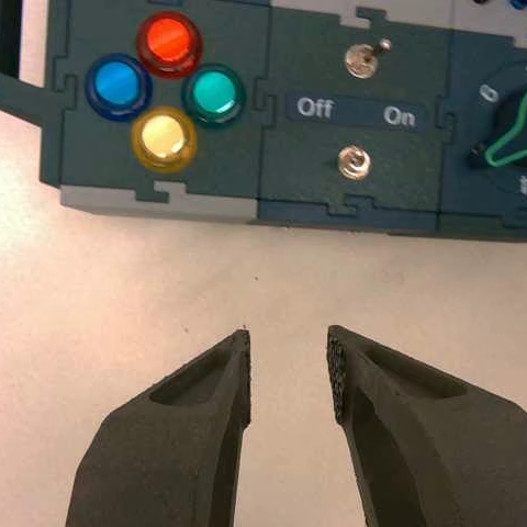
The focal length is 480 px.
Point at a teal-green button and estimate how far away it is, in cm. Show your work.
Pixel: (213, 93)
Edge pixels: (191, 115), (239, 77)
Size in pixels = √((239 − 191)² + (115 − 77)²) = 61 px
Physical size ≈ 3.0 cm
Distance from the camera = focal length × physical size / size in pixels = 480 × 3.0 / 61 = 23.6 cm
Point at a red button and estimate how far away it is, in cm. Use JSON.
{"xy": [168, 43], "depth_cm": 23.1}
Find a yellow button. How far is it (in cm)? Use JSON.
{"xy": [164, 138], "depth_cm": 23.4}
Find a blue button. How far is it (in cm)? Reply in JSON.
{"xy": [120, 85], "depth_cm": 23.0}
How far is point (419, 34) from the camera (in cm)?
25.4
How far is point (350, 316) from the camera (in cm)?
34.7
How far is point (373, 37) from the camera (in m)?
0.252
